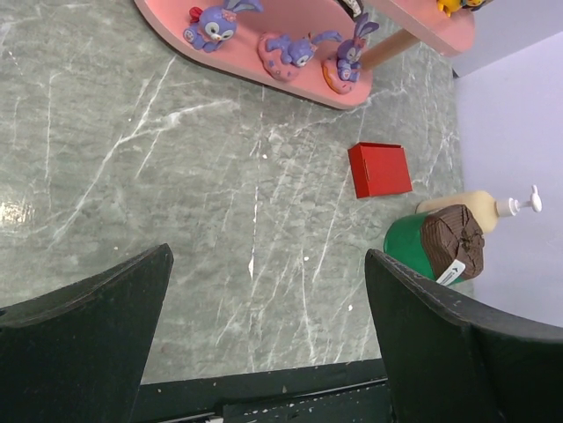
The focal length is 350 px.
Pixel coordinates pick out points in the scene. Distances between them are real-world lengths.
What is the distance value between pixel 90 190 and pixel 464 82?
0.960 meters

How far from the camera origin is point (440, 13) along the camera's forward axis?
378 millimetres

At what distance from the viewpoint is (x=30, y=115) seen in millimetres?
285

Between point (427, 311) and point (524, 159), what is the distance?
2.850 feet

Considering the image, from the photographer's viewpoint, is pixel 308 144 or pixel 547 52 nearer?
pixel 308 144

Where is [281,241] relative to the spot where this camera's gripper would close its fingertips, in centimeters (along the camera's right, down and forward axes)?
(0.8, 1.7, 28.3)

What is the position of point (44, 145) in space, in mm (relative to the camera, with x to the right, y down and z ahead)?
(-199, -57, 287)

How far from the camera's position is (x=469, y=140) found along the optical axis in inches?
34.45

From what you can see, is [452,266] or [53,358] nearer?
[53,358]

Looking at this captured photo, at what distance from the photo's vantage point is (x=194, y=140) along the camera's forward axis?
1.243 ft

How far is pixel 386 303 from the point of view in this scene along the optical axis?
0.386 ft

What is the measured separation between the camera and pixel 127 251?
1.035 ft

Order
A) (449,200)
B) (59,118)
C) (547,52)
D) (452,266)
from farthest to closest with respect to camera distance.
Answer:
(547,52) → (449,200) → (452,266) → (59,118)

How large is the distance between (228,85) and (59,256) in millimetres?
264

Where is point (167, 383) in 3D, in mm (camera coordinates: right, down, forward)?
(-108, 163, 329)

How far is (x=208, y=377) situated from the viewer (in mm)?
345

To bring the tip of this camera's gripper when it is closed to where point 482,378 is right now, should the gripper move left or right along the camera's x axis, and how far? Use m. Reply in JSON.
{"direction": "right", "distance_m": 0.043}

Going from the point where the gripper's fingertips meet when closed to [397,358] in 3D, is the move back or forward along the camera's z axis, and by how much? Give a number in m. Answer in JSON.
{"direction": "back", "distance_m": 0.042}

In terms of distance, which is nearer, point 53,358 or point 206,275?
point 53,358

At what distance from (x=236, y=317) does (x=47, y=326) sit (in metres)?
0.316

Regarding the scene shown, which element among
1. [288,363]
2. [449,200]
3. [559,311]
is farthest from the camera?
[559,311]

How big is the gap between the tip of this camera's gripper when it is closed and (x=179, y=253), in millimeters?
220

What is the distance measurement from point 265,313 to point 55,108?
29.1 cm

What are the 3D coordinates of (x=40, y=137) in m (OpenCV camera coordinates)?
(-0.201, -0.064, 0.286)

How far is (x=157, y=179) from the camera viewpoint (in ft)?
1.131

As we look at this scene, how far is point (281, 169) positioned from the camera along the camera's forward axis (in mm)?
452

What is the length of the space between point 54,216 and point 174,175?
0.115 metres
